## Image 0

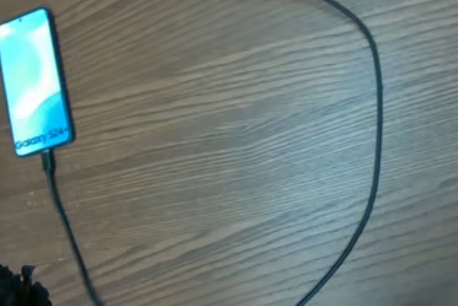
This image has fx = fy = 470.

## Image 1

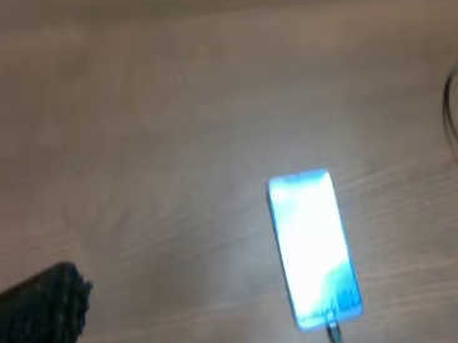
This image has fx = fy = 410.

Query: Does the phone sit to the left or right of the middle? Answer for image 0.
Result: left
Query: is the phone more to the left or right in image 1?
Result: right
